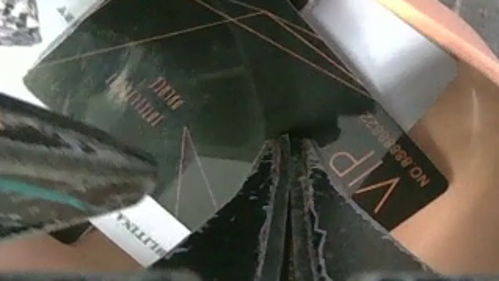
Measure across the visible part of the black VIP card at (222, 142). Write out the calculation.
True span ≈ 5.2 cm
Edge pixels: (160, 201), (326, 46)
Apparent span = √((326 - 160)² + (201 - 46)²) = 227 px
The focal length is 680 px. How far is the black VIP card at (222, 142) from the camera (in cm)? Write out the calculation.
Depth = focal length × true span / apparent span = 680 × 5.2 / 227 = 15.6 cm
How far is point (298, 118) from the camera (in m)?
0.15
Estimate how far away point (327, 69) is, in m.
0.14
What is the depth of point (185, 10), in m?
0.14
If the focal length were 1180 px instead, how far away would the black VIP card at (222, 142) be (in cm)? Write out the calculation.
Depth = focal length × true span / apparent span = 1180 × 5.2 / 227 = 27.0 cm
